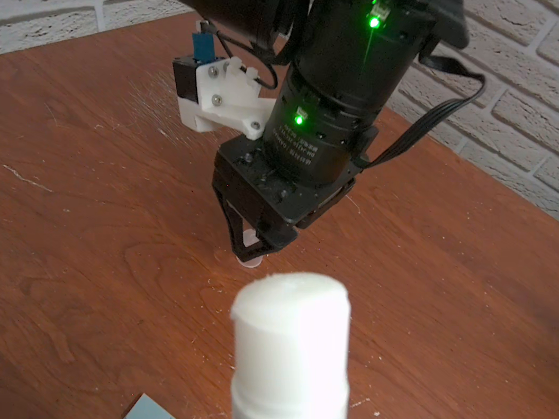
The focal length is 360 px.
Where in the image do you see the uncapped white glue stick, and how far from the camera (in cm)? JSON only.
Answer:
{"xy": [289, 350], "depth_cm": 6.0}

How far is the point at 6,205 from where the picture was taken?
1.046ft

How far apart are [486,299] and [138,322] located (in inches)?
14.40

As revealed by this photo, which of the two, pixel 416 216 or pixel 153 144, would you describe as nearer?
pixel 153 144

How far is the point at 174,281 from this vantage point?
0.31 m

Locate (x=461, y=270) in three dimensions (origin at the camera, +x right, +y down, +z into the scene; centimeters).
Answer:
(21.6, 7.0, 41.4)

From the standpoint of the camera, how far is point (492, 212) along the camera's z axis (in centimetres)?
50.6

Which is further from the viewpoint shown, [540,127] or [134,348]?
[540,127]

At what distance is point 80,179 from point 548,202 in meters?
0.69

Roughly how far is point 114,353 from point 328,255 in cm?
21.5

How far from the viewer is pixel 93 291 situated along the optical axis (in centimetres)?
28.7

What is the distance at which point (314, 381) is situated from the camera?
6.1 centimetres

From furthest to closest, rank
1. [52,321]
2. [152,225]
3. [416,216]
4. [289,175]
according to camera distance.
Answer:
[416,216] > [152,225] > [52,321] > [289,175]

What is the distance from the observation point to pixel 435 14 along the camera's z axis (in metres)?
0.16

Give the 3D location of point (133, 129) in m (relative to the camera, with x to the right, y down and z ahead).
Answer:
(-0.166, -0.082, 0.421)

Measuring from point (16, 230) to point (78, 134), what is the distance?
12.7 cm

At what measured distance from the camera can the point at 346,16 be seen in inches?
6.55

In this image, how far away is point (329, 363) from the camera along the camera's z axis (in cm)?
6.2
